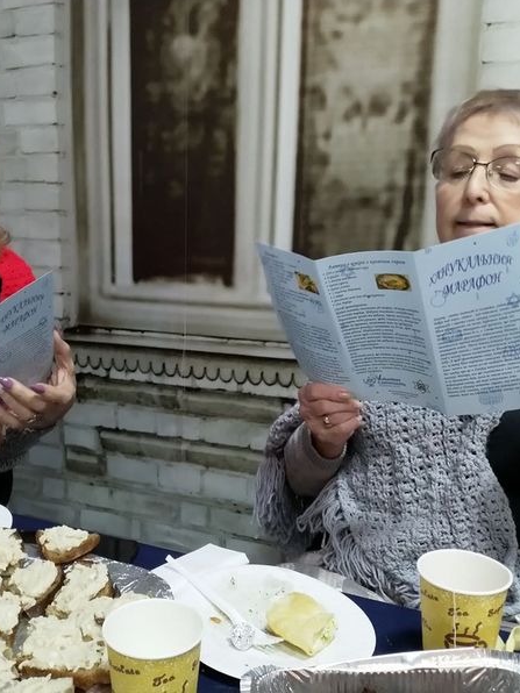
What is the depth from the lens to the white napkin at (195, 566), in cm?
114.3
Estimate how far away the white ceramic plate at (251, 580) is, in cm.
97.1
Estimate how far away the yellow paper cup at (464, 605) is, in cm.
83.4
